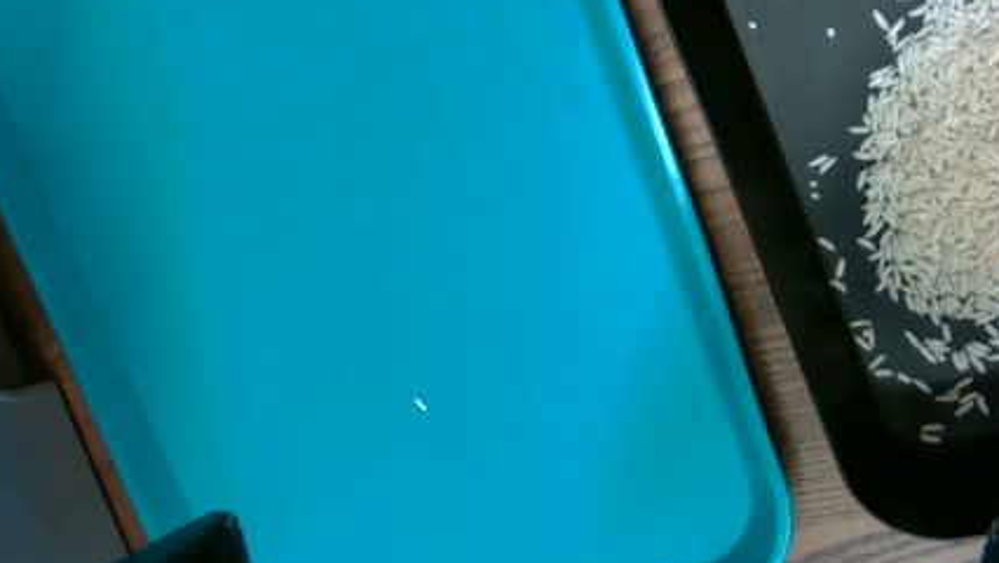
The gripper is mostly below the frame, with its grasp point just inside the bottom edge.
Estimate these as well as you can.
Image-frame vertical shift to point the fingers at the teal tray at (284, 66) - Up
tool tip to the teal tray along axis - 22.4 cm
fingertip-to-teal tray lateral offset - Left: 12.6 cm
